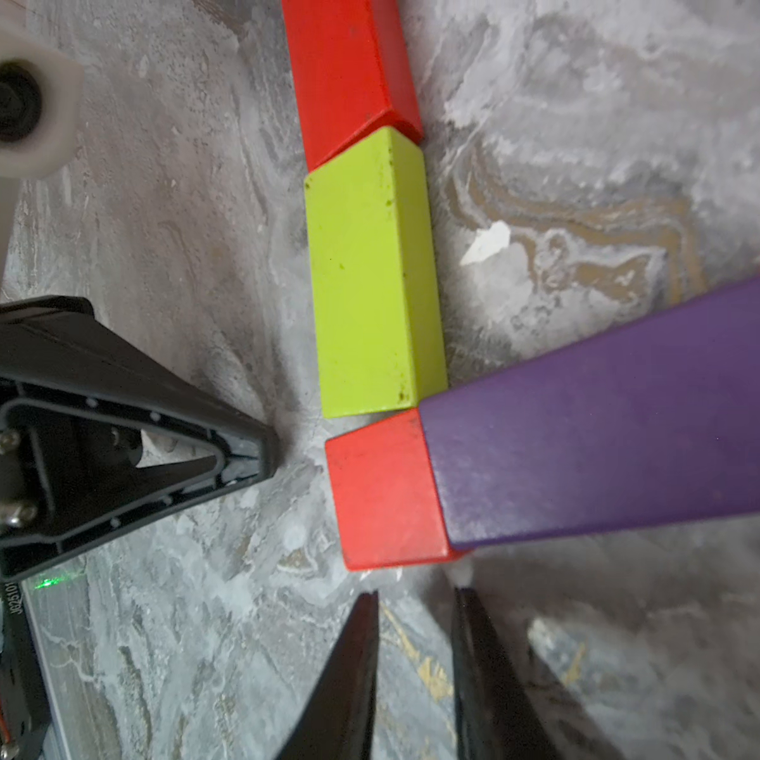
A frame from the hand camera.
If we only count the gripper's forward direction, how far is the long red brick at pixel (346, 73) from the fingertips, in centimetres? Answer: 6.0 cm
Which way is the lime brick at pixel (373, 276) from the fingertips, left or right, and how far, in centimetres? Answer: 1.2 cm to the left
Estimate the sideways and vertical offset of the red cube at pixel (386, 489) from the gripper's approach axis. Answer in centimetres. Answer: 0.8 cm to the left, then 2.5 cm up
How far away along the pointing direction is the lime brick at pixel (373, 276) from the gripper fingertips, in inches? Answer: 1.3 in
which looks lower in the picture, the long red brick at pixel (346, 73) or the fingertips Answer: the fingertips
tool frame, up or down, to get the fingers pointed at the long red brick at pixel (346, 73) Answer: up
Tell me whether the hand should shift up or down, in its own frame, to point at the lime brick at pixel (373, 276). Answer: up
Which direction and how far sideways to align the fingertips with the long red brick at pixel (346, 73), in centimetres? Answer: 1.9 cm to the left
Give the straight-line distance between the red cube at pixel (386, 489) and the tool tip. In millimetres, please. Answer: 28 mm
